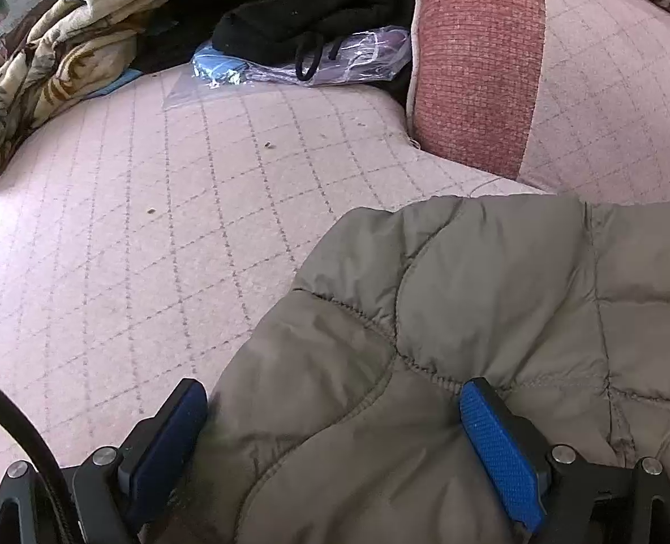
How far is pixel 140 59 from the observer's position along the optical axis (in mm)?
346

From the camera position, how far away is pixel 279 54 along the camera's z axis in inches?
11.46

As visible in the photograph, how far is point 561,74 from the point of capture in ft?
0.640

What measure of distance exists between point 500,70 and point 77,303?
1.136 feet

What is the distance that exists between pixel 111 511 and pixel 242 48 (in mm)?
366

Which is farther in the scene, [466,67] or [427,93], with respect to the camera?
[427,93]

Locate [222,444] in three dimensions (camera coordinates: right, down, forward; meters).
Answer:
(-0.037, 0.056, 0.099)

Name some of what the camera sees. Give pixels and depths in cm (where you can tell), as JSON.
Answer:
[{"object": "patterned blanket", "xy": [65, 50]}, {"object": "plastic bag", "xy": [363, 57], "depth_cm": 28.9}, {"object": "grey-green quilted puffer jacket", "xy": [535, 316]}, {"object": "pink quilted sofa seat", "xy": [110, 248], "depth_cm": 20.1}]

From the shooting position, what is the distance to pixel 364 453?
0.099 meters

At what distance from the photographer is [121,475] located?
6.0cm

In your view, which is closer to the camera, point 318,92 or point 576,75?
point 576,75

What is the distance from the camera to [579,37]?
173 millimetres

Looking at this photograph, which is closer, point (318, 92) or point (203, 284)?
point (203, 284)

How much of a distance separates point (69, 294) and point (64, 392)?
0.069 meters

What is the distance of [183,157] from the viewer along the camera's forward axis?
0.801 ft

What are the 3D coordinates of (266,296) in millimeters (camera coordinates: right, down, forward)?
(-37, 13, 183)

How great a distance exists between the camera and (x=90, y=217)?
219 millimetres

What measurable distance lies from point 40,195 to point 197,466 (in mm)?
318
